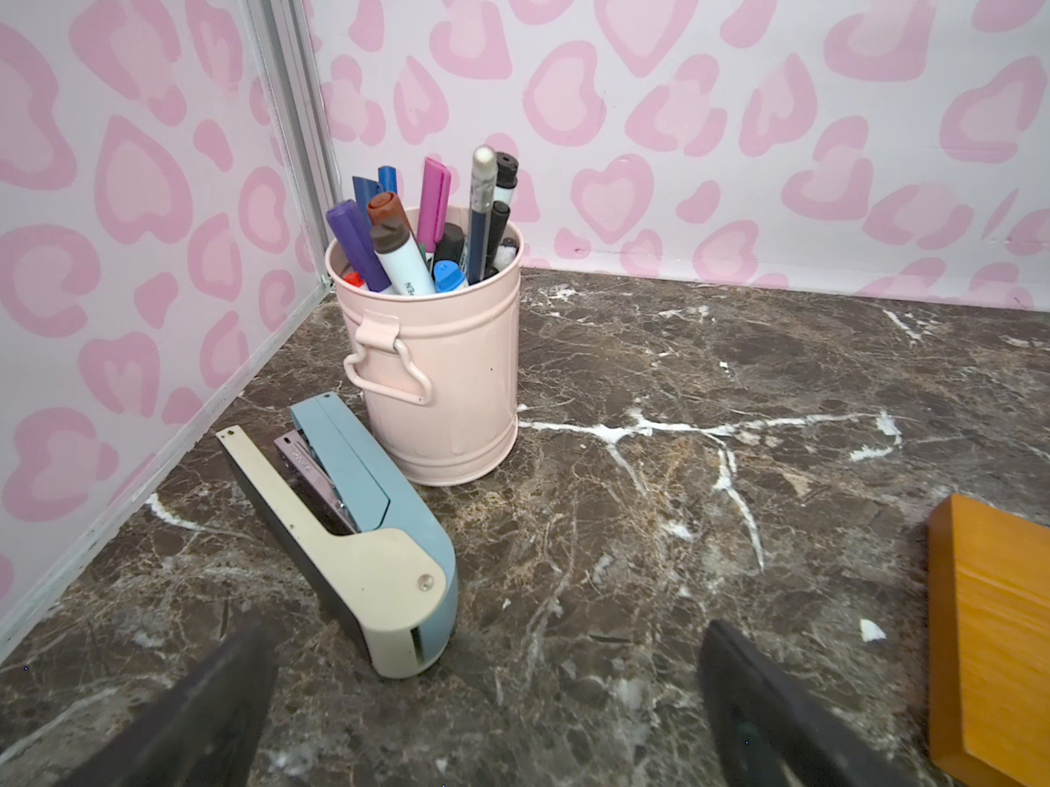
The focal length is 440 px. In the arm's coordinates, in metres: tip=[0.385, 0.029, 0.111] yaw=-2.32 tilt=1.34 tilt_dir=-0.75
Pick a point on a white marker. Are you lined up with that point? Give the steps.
White marker: at (404, 268)
Where the gripper would land if lowered vertically: (483, 775)
Error right in the image ≈ -0.028 m
Error up in the image ≈ 0.119 m
Image right, in the arm's axes = (cos(yaw), sin(yaw)) = (cos(-2.32), sin(-2.32)) = (-0.681, -0.732)
Image up, in the arm's axes = (-sin(yaw), cos(yaw)) = (0.732, -0.681)
Move = error right × image right + error up × image up = -0.028 × (-0.681, -0.732) + 0.119 × (0.732, -0.681) = (0.106, -0.061) m
New position = tip + move = (0.385, 0.029) + (0.106, -0.061) = (0.491, -0.032) m
Length of the move = √(0.106² + (-0.061)²) = 0.122 m
Lined up (within 0.02 m)? 0.122 ≥ 0.02, so no
